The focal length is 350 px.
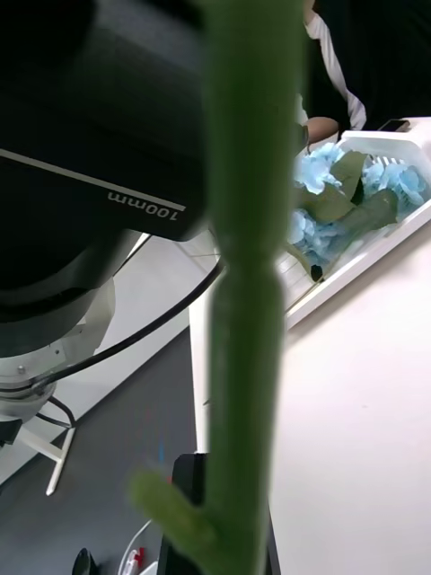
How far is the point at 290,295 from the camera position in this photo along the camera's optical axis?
2.141 ft

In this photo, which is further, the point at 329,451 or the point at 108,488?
the point at 108,488

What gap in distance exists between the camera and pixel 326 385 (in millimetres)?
464

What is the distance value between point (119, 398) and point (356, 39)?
251.0 centimetres

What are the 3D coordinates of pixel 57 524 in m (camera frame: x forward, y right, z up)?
(2.072, -0.914, -1.399)

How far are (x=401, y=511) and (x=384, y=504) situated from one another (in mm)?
16

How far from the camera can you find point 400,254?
1.751 ft

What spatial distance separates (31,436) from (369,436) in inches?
108.59

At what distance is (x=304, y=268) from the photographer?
0.66 meters

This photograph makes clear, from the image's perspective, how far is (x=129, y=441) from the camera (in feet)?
7.03

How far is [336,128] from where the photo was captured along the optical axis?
116.5cm

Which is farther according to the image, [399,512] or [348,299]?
[348,299]

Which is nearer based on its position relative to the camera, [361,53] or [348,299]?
[348,299]

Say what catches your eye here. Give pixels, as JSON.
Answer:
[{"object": "green stem", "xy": [243, 296]}]

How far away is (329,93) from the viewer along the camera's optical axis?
45.40 inches

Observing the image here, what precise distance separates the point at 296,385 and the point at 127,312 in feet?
6.94

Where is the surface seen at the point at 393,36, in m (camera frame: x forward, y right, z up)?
(0.991, 0.519, 0.717)

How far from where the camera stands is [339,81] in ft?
3.60
